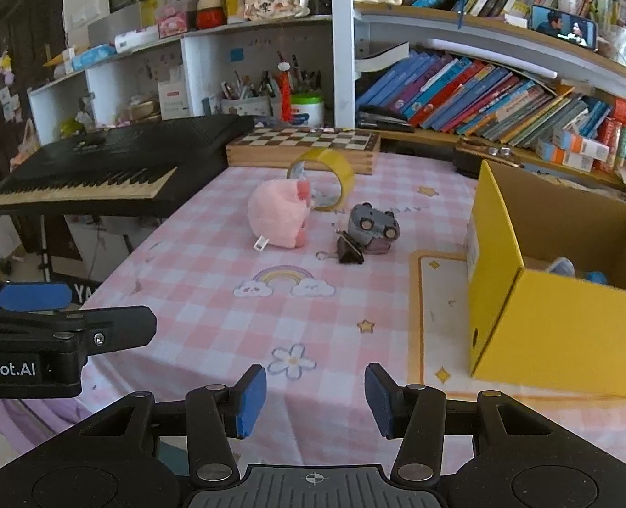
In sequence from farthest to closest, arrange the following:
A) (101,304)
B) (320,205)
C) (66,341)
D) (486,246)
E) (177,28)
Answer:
(177,28) → (320,205) → (101,304) → (486,246) → (66,341)

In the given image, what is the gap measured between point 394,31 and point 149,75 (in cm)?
84.4

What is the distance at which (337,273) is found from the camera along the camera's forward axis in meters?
0.377

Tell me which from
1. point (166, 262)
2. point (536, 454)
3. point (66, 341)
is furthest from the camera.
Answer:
point (166, 262)

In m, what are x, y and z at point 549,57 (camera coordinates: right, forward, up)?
(0.578, 0.596, 0.510)

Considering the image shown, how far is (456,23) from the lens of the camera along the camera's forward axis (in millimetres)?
546

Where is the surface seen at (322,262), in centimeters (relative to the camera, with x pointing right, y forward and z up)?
(1.1, 39.3, -0.9)

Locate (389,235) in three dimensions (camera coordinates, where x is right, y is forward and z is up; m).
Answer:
(0.086, 0.382, 0.022)

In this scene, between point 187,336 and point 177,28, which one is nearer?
point 187,336

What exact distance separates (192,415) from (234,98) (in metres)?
0.964

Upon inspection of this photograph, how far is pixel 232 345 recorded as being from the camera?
0.973 ft

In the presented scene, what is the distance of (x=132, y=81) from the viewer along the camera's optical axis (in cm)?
101.7

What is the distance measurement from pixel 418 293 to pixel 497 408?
28.3 centimetres

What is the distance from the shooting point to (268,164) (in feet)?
2.108

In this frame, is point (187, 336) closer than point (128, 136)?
Yes

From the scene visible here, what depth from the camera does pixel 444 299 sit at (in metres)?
0.337

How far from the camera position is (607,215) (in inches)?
12.37

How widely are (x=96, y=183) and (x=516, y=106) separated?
0.966 meters

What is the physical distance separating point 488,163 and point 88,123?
1201mm

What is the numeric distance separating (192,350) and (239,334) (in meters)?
0.047

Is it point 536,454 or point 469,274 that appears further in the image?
point 469,274

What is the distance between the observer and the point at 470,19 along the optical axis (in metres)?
0.519

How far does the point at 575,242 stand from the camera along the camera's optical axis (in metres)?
0.353
